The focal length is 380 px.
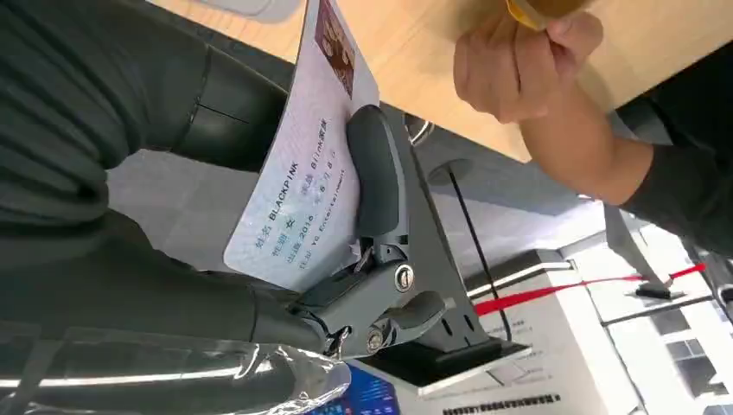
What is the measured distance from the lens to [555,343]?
13.490 ft

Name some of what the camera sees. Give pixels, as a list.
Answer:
- pale card (299,186)

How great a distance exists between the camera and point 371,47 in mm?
303

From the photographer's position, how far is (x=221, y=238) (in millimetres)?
2223

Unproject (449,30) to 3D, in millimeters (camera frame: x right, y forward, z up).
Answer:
(70, 314, 152)

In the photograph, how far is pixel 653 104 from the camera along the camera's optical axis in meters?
0.74

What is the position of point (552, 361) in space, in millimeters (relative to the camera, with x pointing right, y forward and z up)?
(2043, 4093, -1675)

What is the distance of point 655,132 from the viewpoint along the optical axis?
2.451 feet

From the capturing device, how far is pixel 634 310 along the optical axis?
14.065 ft

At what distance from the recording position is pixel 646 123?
0.74 metres

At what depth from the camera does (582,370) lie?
391.5 centimetres
